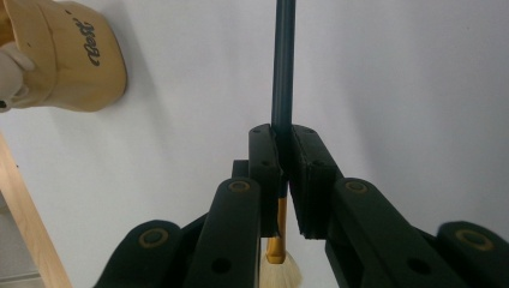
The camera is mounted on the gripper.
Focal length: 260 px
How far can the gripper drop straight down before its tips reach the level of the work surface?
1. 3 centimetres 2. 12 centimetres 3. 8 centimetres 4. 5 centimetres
3
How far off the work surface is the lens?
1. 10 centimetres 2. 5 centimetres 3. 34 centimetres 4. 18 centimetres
4
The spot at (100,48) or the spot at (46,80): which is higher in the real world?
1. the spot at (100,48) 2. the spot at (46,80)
2
